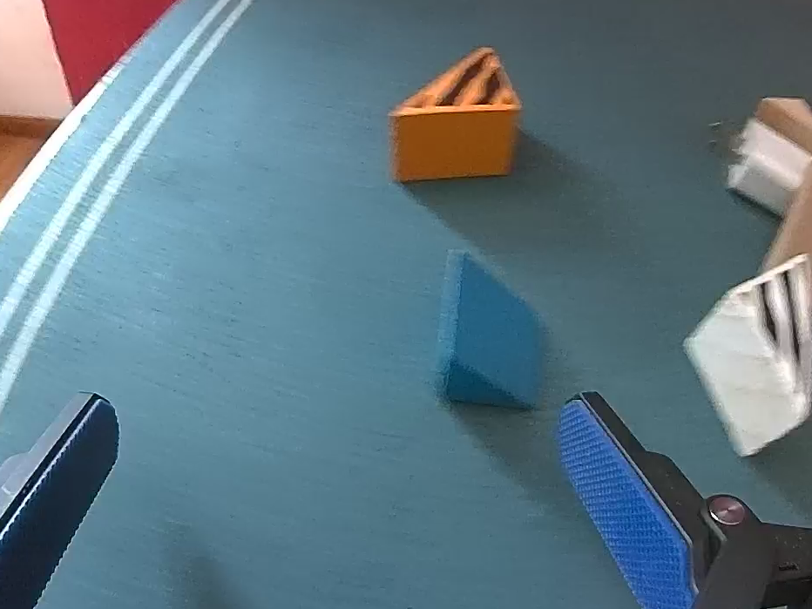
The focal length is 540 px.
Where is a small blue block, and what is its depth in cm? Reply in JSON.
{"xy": [490, 334], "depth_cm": 12.0}
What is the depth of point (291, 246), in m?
0.167
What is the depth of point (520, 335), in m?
0.128
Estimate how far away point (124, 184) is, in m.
0.191
